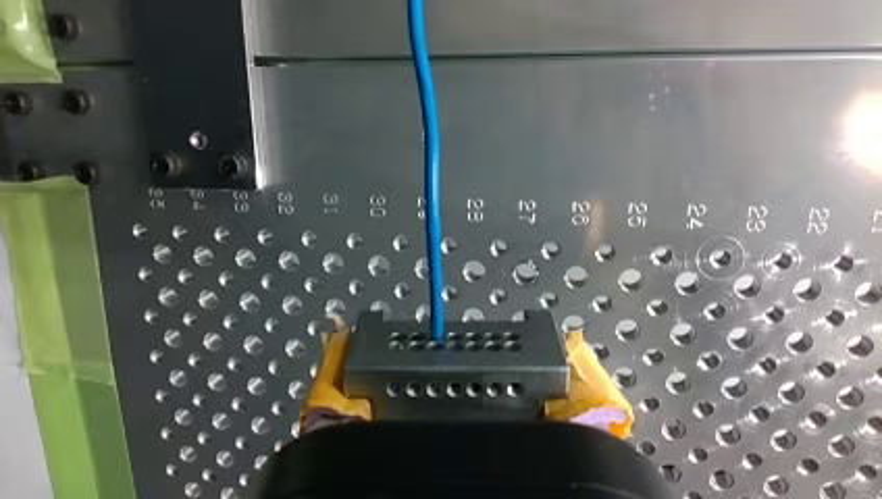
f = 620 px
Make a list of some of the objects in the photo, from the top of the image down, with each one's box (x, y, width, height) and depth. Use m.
green tape: [0, 0, 60, 83], 0.262 m
black metal plate: [133, 0, 123, 189], 0.248 m
black screw: [48, 15, 33, 27], 0.258 m
black screw: [62, 89, 30, 25], 0.266 m
black screw: [4, 91, 29, 25], 0.270 m
black screw: [150, 154, 31, 23], 0.260 m
black screw: [218, 156, 30, 23], 0.252 m
black screw: [73, 162, 27, 23], 0.275 m
black screw: [17, 162, 27, 21], 0.279 m
green tape: [0, 179, 135, 320], 0.288 m

